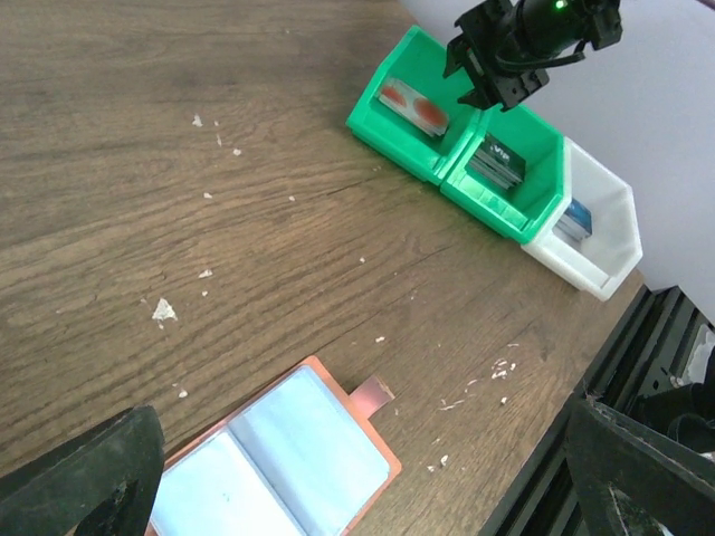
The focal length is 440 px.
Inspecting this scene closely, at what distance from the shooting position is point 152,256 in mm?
311

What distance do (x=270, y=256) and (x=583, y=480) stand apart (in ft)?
0.987

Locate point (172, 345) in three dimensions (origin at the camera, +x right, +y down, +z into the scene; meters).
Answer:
(-0.125, 0.049, 0.287)

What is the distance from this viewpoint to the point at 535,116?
55.7 cm

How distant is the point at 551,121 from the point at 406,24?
0.945 ft

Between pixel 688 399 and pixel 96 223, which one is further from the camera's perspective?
pixel 688 399

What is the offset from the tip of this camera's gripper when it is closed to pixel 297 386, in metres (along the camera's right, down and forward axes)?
(-0.045, 0.045, 0.207)

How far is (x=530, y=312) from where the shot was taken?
0.477 meters

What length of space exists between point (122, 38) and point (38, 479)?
46.4 cm

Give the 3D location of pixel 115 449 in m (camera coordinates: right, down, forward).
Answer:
(-0.044, 0.032, 0.078)

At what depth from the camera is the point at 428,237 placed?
46.3cm

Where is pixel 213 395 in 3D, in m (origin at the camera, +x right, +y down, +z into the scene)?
(-0.096, 0.080, 0.282)

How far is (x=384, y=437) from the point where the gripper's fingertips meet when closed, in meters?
0.245

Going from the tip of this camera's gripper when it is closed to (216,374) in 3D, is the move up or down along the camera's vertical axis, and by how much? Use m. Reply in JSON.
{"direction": "down", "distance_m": 0.034}

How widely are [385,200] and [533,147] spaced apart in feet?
0.828

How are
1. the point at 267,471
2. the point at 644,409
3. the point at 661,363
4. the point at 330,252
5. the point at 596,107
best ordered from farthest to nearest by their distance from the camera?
the point at 596,107 → the point at 661,363 → the point at 644,409 → the point at 330,252 → the point at 267,471

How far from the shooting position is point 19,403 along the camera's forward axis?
234mm

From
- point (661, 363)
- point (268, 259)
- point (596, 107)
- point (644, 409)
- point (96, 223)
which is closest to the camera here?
point (96, 223)

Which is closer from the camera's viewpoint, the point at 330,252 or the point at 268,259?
the point at 268,259

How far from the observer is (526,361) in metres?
0.435

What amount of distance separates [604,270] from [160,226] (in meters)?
0.490

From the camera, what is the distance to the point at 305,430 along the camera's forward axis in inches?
11.34

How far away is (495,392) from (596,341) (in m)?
0.191

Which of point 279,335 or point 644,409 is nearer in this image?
point 279,335

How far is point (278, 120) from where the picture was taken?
0.451 metres

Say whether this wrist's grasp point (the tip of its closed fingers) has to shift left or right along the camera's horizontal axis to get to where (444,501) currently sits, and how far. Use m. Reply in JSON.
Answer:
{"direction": "right", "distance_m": 0.059}

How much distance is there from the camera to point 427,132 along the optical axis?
551 mm
